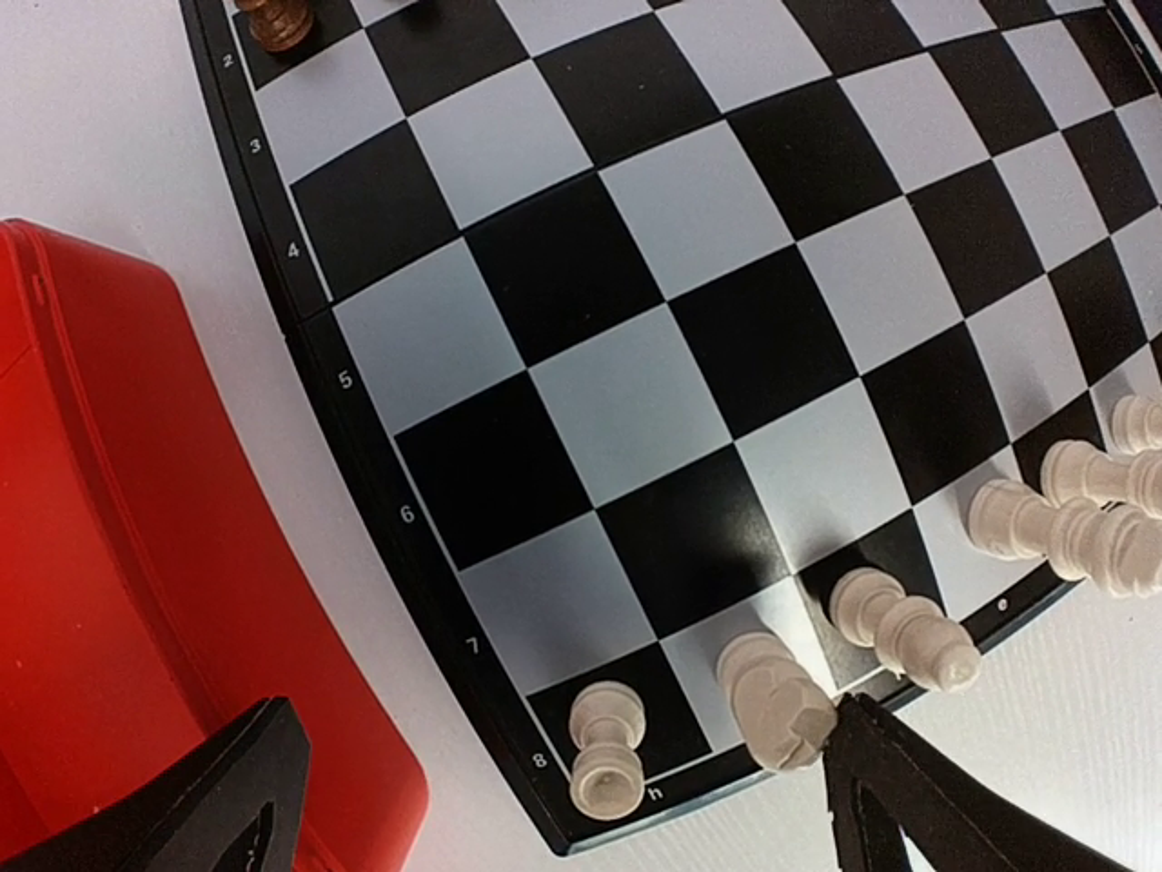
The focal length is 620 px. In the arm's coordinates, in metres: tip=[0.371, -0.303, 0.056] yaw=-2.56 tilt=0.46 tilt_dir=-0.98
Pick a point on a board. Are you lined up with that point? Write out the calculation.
Board: at (676, 304)
Going straight down, the gripper lands at: (564, 674)
Gap right in the image ≈ 0.023 m
Gap up in the image ≈ 0.078 m
Image right, in the arm's axes = (cos(yaw), sin(yaw)) = (cos(-2.56), sin(-2.56)) = (-0.836, -0.549)
Image up, in the arm's axes = (-sin(yaw), cos(yaw)) = (0.549, -0.836)
Move = gap right · image right + gap up · image up = 0.023 · (-0.836, -0.549) + 0.078 · (0.549, -0.836) = (0.024, -0.078) m
Goal = tip + move = (0.371, -0.303) + (0.024, -0.078) = (0.395, -0.381) m
Length of the move = √(0.024² + (-0.078)²) = 0.082 m
Lined up (within 0.02 m)? 0.082 ≥ 0.02, so no
